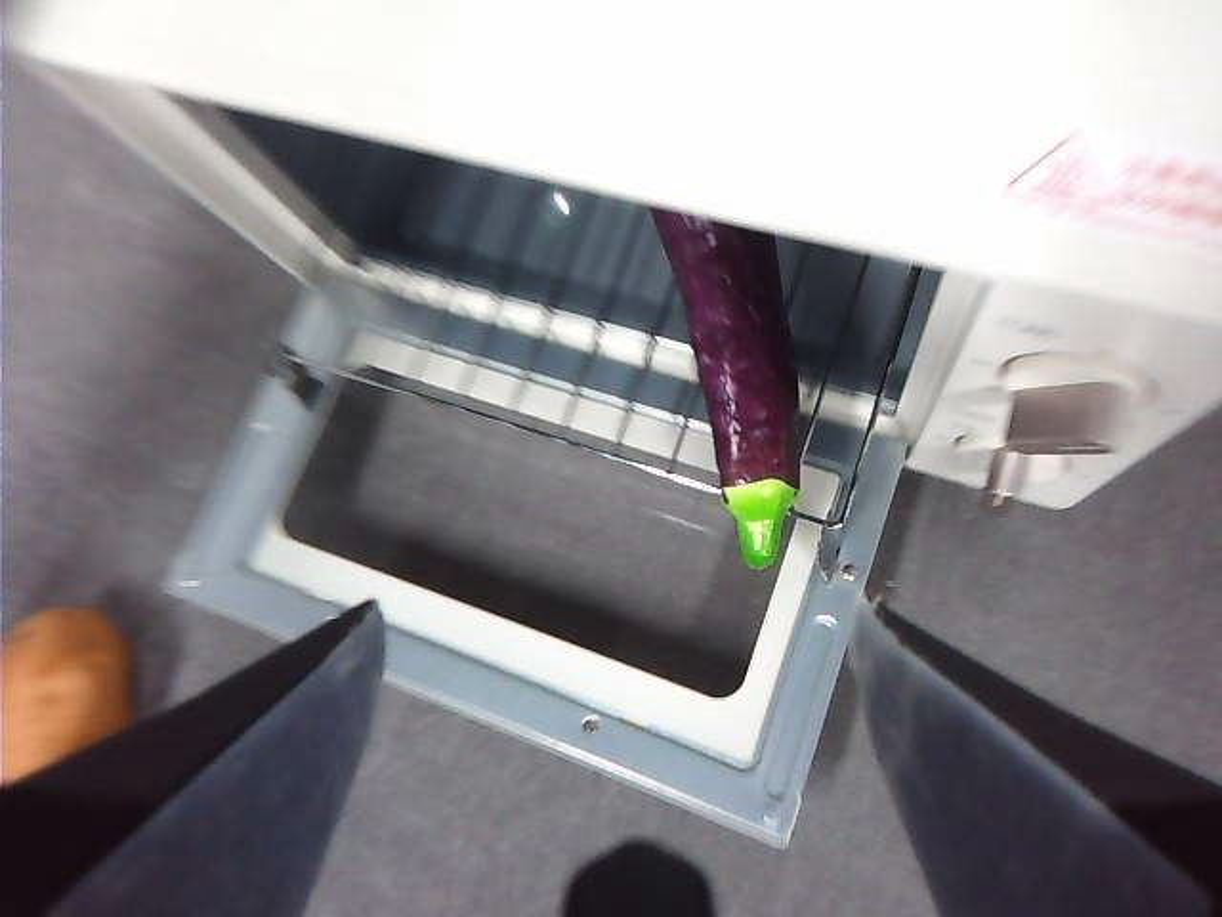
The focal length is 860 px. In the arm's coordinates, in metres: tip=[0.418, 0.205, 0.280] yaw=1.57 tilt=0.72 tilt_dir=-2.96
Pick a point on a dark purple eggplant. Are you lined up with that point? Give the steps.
Dark purple eggplant: pixel (736, 365)
Going straight down, the gripper lands at: (711, 705)
Gap right in the image ≈ 0.016 m
Gap up in the image ≈ 0.106 m
Image right, in the arm's axes = (cos(yaw), sin(yaw)) = (cos(1.57), sin(1.57)) = (0.001, 1.000)
Image up, in the arm's axes = (-sin(yaw), cos(yaw)) = (-1.000, 0.001)
Move = gap right · image right + gap up · image up = 0.016 · (0.001, 1.000) + 0.106 · (-1.000, 0.001) = (-0.106, 0.016) m
Target = tip + move = (0.418, 0.205) + (-0.106, 0.016) = (0.312, 0.221) m
Distance to move = √((-0.106)² + 0.016²) = 0.107 m
Lined up (within 0.02 m)? 0.107 ≥ 0.02, so no
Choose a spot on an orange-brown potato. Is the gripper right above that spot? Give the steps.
Orange-brown potato: pixel (58, 690)
Going straight down, the gripper lands at: (711, 705)
Gap right in the image ≈ -0.289 m
Gap up in the image ≈ 0.007 m
Image right, in the arm's axes = (cos(yaw), sin(yaw)) = (cos(1.57), sin(1.57)) = (0.001, 1.000)
Image up, in the arm's axes = (-sin(yaw), cos(yaw)) = (-1.000, 0.001)
Move = gap right · image right + gap up · image up = -0.289 · (0.001, 1.000) + 0.007 · (-1.000, 0.001) = (-0.007, -0.289) m
Target = tip + move = (0.418, 0.205) + (-0.007, -0.289) = (0.411, -0.084) m
Distance to move = √((-0.007)² + (-0.289)²) = 0.289 m
Lined up (within 0.02 m)? 0.289 ≥ 0.02, so no
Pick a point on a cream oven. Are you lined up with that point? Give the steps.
Cream oven: pixel (575, 79)
Going straight down, the gripper lands at: (711, 705)
Gap right in the image ≈ -0.022 m
Gap up in the image ≈ 0.149 m
Image right, in the arm's axes = (cos(yaw), sin(yaw)) = (cos(1.57), sin(1.57)) = (0.001, 1.000)
Image up, in the arm's axes = (-sin(yaw), cos(yaw)) = (-1.000, 0.001)
Move = gap right · image right + gap up · image up = -0.022 · (0.001, 1.000) + 0.149 · (-1.000, 0.001) = (-0.149, -0.022) m
Target = tip + move = (0.418, 0.205) + (-0.149, -0.022) = (0.269, 0.183) m
Distance to move = √((-0.149)² + (-0.022)²) = 0.151 m
Lined up (within 0.02 m)? 0.151 ≥ 0.02, so no
